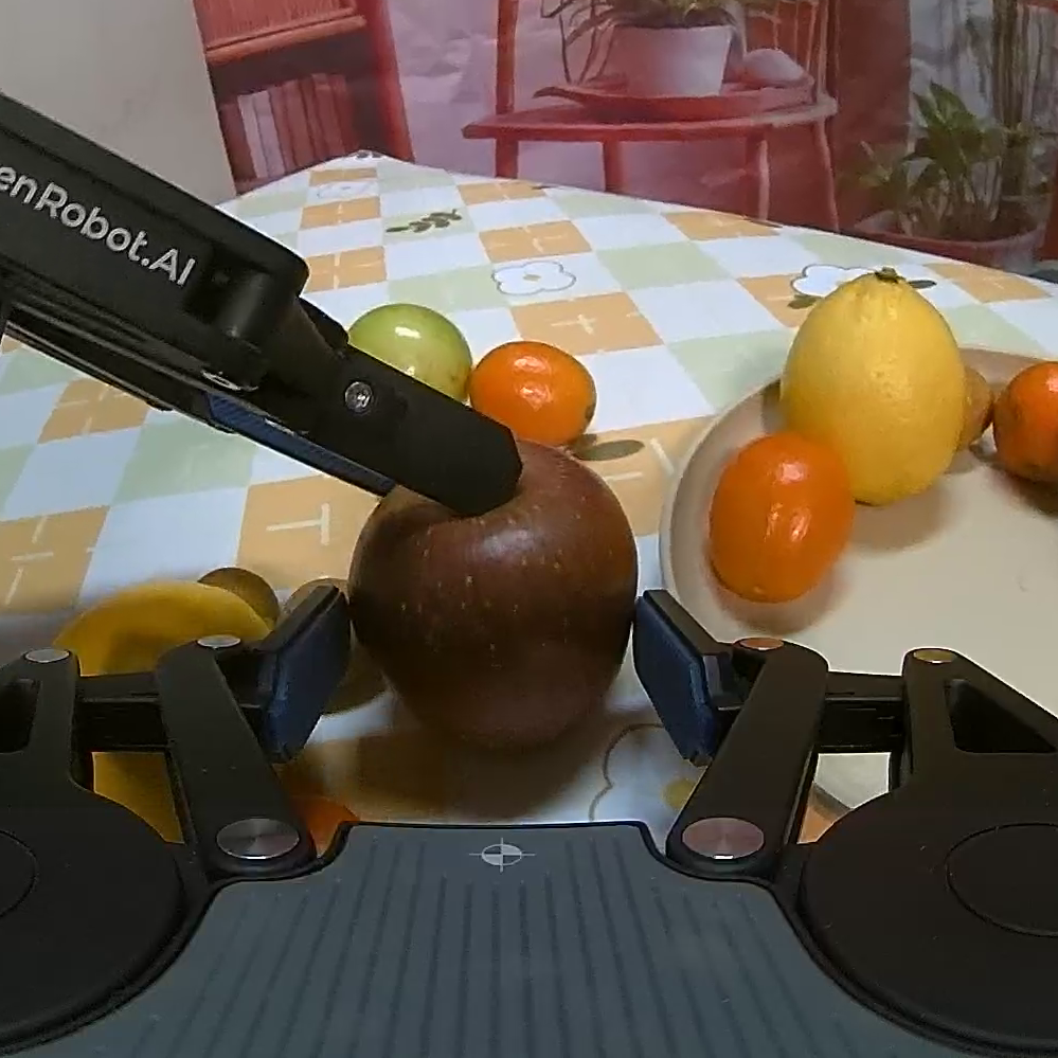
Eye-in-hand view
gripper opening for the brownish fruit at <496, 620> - 4.8 centimeters
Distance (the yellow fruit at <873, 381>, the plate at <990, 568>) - 6.2 centimeters
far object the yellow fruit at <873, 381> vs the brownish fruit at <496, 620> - The yellow fruit
